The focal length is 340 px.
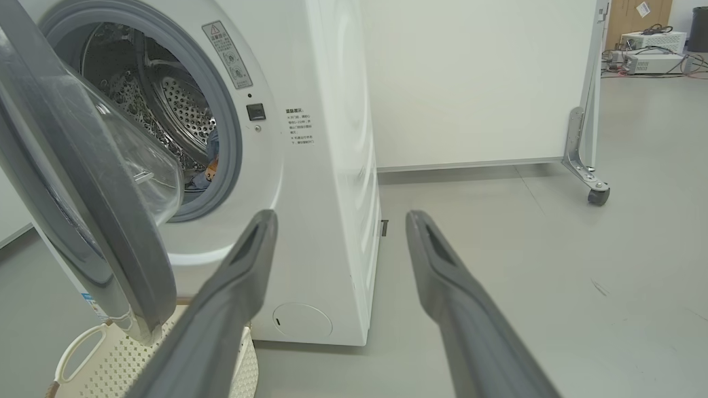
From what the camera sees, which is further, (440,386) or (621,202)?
(621,202)

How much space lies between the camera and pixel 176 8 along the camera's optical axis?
0.375 metres

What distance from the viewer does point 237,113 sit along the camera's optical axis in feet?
1.416

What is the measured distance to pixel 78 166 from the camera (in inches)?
8.06

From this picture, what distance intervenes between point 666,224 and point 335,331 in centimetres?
86.6

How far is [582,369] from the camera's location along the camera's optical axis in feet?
1.828

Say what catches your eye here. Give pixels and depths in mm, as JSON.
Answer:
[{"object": "caster", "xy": [595, 195], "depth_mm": 934}, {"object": "white wheeled partition", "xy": [485, 47], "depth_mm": 914}]

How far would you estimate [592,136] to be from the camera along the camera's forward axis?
1.017m

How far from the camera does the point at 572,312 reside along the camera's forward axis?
66.1 centimetres

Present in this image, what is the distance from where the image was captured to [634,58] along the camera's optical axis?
2137mm

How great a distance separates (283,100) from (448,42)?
68.2 centimetres

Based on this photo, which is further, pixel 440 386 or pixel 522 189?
pixel 522 189

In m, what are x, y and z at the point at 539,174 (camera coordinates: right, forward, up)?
(0.618, 1.158, 0.083)

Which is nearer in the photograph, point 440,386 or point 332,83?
point 332,83

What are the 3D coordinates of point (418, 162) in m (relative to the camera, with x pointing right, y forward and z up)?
(0.203, 1.092, 0.117)

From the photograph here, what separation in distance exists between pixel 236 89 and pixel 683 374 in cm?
80.0

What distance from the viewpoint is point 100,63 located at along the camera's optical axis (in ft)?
1.872

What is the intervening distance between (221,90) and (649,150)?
144.5 centimetres
